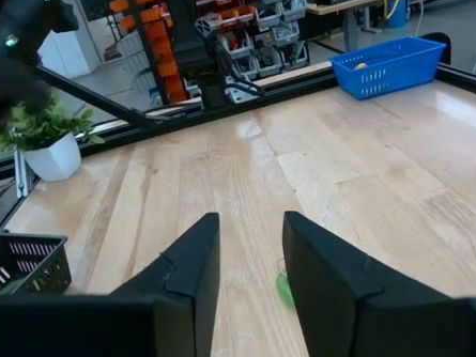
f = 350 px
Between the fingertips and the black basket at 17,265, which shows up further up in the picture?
the fingertips

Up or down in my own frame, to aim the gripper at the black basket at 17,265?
down

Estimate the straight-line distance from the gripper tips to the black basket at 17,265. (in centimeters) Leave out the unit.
37.8

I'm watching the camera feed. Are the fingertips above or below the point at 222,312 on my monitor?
above

